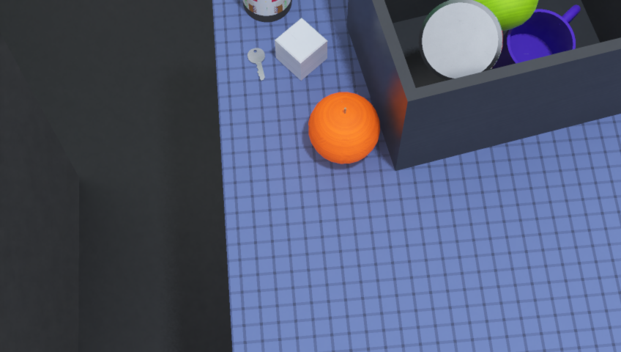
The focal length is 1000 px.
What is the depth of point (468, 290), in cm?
108.9
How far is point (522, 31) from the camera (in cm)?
116.6
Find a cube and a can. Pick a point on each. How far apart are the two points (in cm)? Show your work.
Cube: at (301, 48), depth ≈ 116.1 cm
Can: at (460, 39), depth ≈ 102.1 cm
Gap across the image ≈ 16.3 cm
Depth gap = 116.1 − 102.1 = 14.0 cm
Distance = √(gap across the image² + depth gap²) = √(16.3² + 14.0²) = 21.5 cm
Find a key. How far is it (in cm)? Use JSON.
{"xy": [257, 60], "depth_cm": 120.1}
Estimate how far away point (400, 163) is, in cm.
112.9
